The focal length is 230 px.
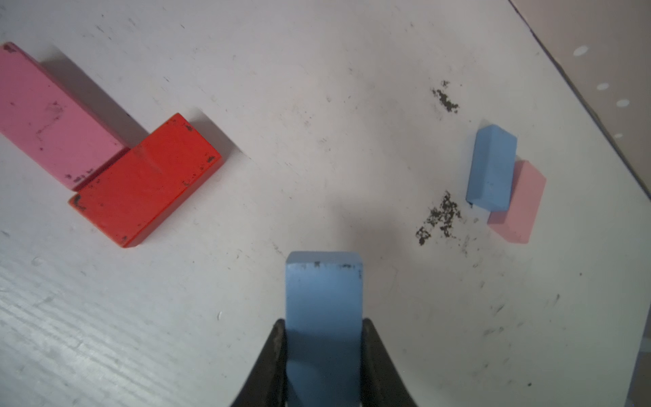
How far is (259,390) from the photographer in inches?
2.43

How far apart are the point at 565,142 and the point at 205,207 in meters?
0.340

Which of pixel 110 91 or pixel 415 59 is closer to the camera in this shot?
pixel 110 91

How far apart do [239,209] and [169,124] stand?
2.09 inches

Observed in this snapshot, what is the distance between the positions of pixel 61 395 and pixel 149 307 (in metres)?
0.047

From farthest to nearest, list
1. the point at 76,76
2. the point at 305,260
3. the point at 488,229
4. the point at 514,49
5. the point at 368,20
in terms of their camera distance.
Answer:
the point at 514,49 → the point at 488,229 → the point at 368,20 → the point at 76,76 → the point at 305,260

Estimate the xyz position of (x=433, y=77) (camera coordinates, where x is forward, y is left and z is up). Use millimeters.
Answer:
(189, -91, 95)

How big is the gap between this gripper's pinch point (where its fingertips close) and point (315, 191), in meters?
0.080

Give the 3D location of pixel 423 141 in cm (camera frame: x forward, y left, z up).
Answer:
(18.1, -7.9, 4.4)

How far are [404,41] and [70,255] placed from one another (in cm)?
24.6

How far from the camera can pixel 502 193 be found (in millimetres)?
182

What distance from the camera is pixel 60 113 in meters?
0.102

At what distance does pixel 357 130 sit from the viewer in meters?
0.164

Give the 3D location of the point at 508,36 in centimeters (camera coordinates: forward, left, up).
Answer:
(22.1, -17.9, 14.9)

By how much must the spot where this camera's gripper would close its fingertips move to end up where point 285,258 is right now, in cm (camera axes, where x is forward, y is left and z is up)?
(4.6, 2.4, 1.7)

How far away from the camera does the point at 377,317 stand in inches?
6.17

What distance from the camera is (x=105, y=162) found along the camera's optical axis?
10.6 centimetres

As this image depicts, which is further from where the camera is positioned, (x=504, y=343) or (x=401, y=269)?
(x=504, y=343)

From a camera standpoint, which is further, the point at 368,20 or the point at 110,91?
the point at 368,20

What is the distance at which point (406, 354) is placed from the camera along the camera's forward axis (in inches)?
6.35

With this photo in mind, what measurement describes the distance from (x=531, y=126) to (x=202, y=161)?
289 millimetres

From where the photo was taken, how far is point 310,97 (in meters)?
0.155

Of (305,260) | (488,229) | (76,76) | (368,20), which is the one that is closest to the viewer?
(305,260)

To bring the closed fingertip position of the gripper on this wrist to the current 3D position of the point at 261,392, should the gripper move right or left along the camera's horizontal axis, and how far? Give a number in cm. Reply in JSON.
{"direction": "left", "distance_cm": 1.7}

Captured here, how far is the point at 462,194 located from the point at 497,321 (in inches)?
4.01

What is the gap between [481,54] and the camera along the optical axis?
20.8cm

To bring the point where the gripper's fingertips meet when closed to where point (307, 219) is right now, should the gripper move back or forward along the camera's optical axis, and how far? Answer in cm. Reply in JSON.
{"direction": "forward", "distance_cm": 5.2}
